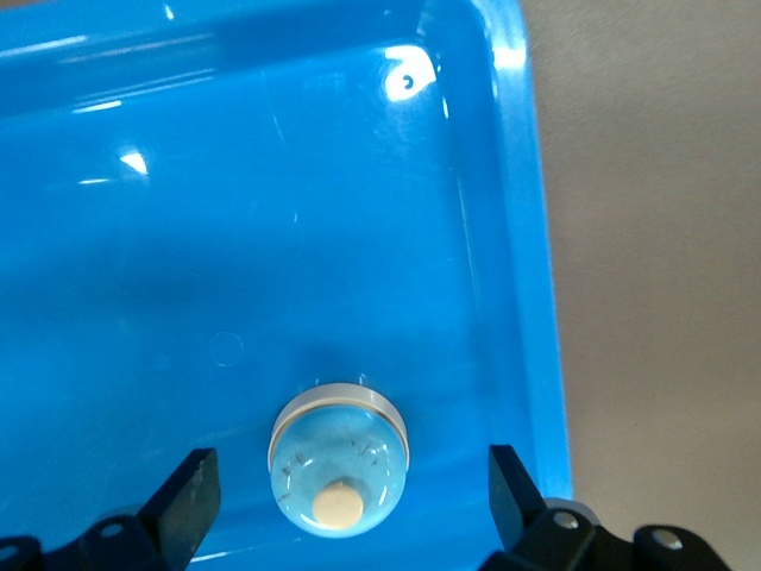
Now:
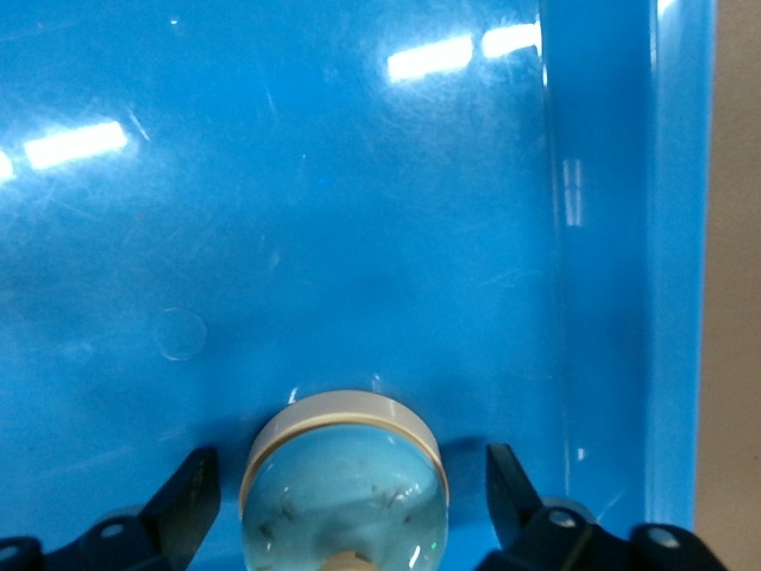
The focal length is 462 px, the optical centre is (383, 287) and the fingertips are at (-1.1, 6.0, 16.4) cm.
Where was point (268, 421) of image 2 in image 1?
[285, 405]
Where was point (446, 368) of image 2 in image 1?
[407, 365]
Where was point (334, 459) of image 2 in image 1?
[327, 426]
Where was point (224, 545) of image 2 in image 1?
[259, 492]
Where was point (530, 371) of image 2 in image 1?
[464, 365]
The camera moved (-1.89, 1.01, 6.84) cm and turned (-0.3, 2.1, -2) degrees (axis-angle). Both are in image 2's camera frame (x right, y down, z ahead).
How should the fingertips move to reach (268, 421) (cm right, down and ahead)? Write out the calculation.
In image 1: (285, 405)
Lens distortion: small
Without the rotation = (285, 405) rotated by (0.3, -2.1, 2) degrees = (263, 400)
Shift in y = 400 - 421 = -21 px
Pixels from centre = 400 - 287 = 113 px
Depth = (focal length × move down - pixels from centre × move ahead) / shift = (462 × 1.01 - 113 × 6.84) / (-21) = (466.62 - 772.92) / (-21) = -306.3 / (-21) = 14.6 cm
Right of the camera = (x - centre x) × depth / focal length = (268 - 383) × 14.6 / 462 = -3.6 cm
Down from the camera = (y - centre y) × depth / focal length = (421 - 287) × 14.6 / 462 = 4.2 cm
Offset = (right, down, depth) - fingertips = (-3.6, 4.2, 14.6) - (-1.1, 6.0, 16.4) = (-2.5, -1.8, -1.8) cm
Would closing now pinch that exact spot? no
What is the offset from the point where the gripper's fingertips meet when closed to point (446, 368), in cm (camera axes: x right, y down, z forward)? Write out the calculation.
In image 1: (407, 365)
Lens distortion: small
Without the rotation = (407, 365) rotated by (0.3, -2.1, 2) degrees = (387, 363)
Shift in x = 387 - 446 = -59 px
Pixels from centre = 387 - 383 = 4 px
Depth = (focal length × move right - pixels from centre × move ahead) / shift = (462 × (-1.89) - 4 × 6.84) / (-59) = (-873.18 - 27.36) / (-59) = -900.54 / (-59) = 15.3 cm
Right of the camera = (x - centre x) × depth / focal length = (446 - 383) × 15.3 / 462 = 2.1 cm
Down from the camera = (y - centre y) × depth / focal length = (368 - 287) × 15.3 / 462 = 2.7 cm
Offset = (right, down, depth) - fingertips = (2.1, 2.7, 15.3) - (-1.1, 6.0, 16.4) = (3.2, -3.3, -1.1) cm
Would closing now pinch that exact spot? no
